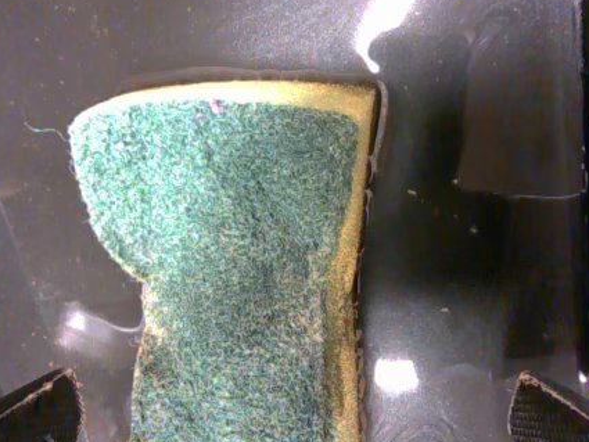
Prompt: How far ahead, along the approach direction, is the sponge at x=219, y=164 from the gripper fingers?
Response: Around 15 millimeters.

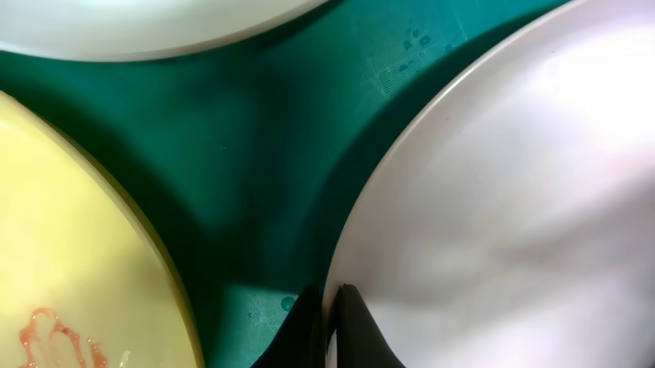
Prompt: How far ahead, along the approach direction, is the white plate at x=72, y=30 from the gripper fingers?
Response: Around 16 millimeters.

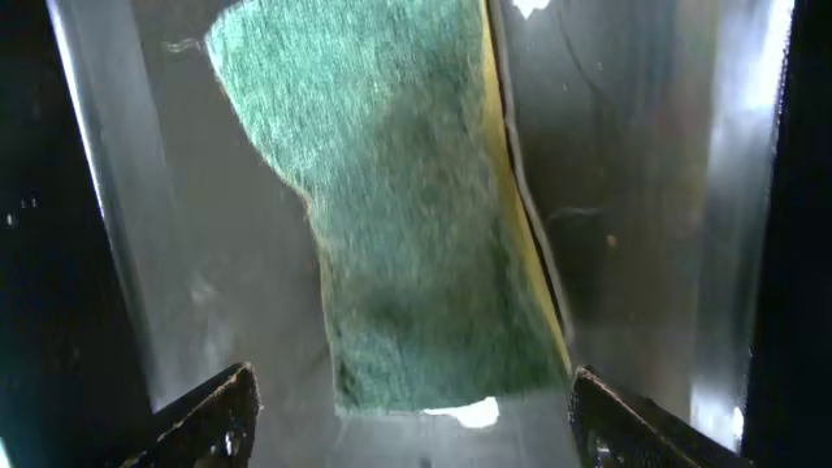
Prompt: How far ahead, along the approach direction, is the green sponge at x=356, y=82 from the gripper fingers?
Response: Around 8 millimeters.

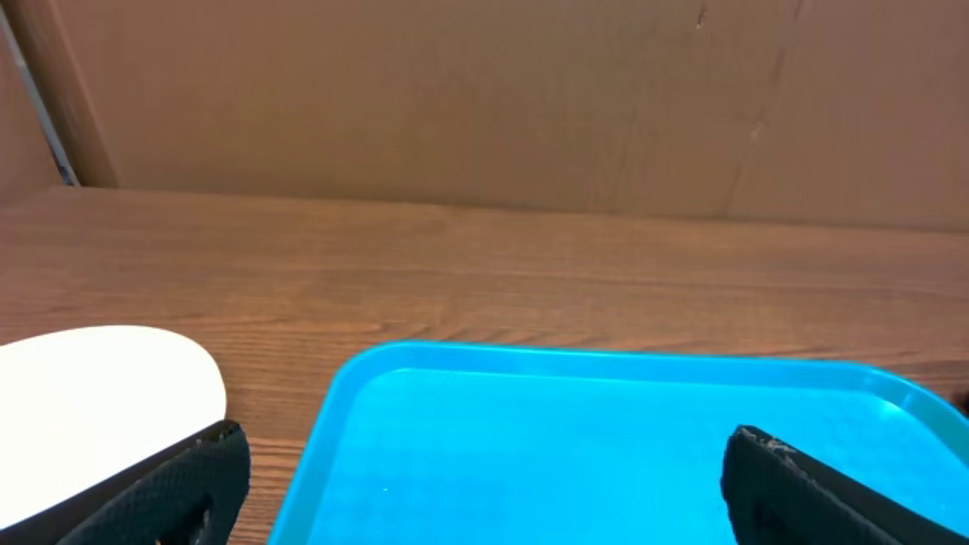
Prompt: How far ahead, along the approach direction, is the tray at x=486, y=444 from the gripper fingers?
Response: Around 151 millimeters.

